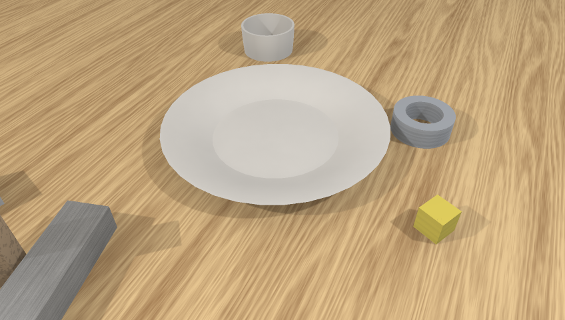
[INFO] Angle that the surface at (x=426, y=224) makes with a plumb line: 0°
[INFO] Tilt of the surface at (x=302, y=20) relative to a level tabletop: 0°
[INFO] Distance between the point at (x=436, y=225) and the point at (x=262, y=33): 32 cm
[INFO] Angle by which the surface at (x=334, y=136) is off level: 0°
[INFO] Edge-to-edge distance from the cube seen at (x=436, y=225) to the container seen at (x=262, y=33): 25 cm
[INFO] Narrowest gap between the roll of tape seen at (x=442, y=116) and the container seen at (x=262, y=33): 15 cm
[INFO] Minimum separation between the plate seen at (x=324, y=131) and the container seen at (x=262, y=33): 4 cm
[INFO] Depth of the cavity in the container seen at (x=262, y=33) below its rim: 3 cm
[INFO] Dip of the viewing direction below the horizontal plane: 42°
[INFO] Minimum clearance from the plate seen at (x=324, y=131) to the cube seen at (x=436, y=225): 4 cm
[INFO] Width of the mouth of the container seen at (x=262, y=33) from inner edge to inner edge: 5 cm
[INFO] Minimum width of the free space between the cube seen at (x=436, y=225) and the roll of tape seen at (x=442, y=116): 7 cm
